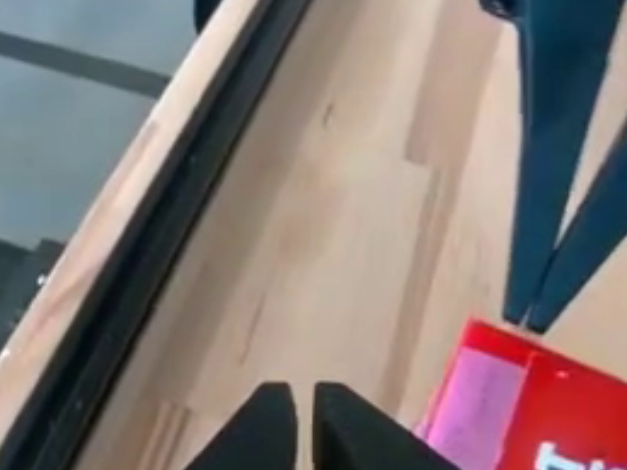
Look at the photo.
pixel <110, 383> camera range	273 millimetres.
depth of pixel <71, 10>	1774 millimetres.
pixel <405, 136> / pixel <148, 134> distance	117 millimetres.
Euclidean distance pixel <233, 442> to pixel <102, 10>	1845 millimetres.
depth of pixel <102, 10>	1784 millimetres.
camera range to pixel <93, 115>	1568 millimetres.
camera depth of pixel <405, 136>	368 millimetres.
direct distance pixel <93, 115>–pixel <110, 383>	1380 millimetres.
